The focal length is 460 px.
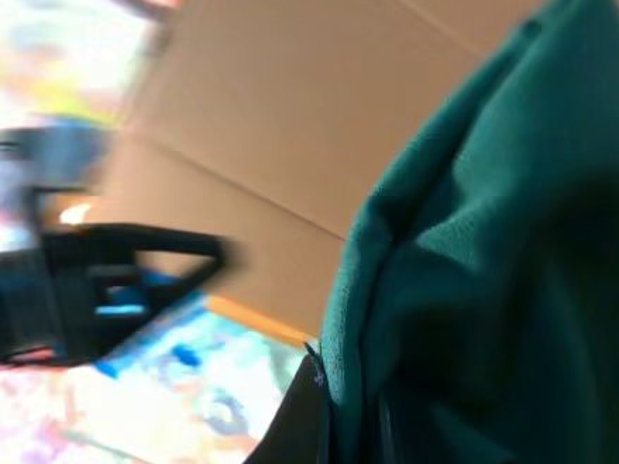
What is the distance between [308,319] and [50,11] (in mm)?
678

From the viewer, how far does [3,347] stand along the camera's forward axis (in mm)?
263

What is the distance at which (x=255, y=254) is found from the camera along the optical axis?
2.778ft

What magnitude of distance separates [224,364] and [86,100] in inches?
21.06

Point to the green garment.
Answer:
[546,253]

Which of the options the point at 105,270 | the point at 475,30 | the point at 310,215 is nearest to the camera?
the point at 105,270

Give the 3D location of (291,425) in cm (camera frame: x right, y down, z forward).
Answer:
(-0.2, 2.7, 6.5)

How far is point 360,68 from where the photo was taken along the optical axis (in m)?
0.699

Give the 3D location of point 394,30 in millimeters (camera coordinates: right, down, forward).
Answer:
(128, -304, 671)

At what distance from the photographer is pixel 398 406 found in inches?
2.73

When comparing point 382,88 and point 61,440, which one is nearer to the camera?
point 382,88

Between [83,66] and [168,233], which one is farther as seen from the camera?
[83,66]

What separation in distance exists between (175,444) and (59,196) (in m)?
0.833

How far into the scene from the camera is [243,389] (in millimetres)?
943

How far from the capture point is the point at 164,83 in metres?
0.732

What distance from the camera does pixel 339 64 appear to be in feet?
2.290

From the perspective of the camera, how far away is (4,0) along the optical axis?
0.746 m

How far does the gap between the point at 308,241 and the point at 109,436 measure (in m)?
0.557
